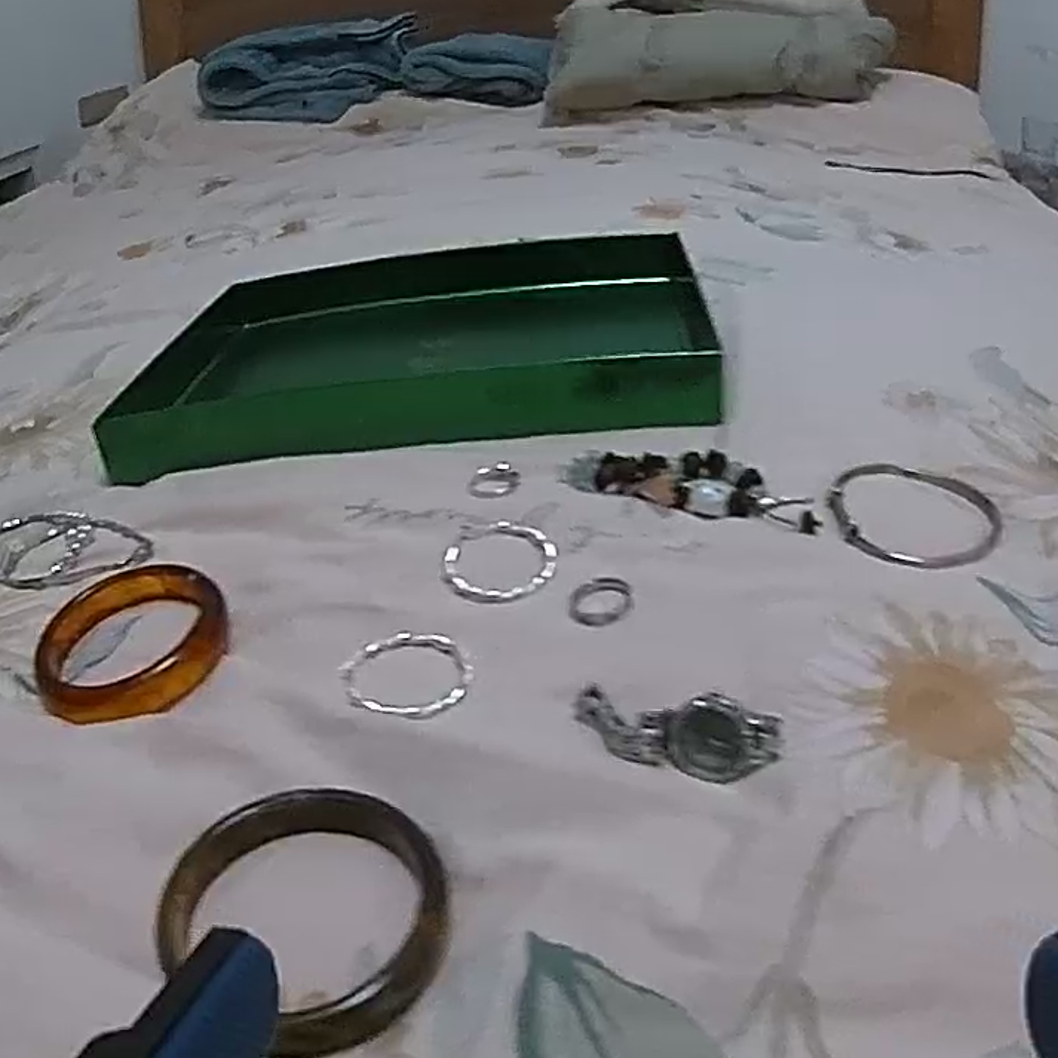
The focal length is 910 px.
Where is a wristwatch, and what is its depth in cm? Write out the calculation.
Position in the image: (717, 741)
Opposite edges: (575, 703), (779, 755)
Apparent size = √((779 - 575)² + (755 - 703)²) = 211 px
Physical size ≈ 5.9 cm
Distance = focal length · physical size / apparent size = 910 · 5.9 / 211 = 25.4 cm
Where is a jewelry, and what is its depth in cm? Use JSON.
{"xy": [163, 680], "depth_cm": 26.0}
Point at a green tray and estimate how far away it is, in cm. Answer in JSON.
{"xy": [585, 333], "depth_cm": 48.5}
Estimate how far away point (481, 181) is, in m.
0.900
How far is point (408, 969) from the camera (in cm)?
19.0
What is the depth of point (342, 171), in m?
1.042
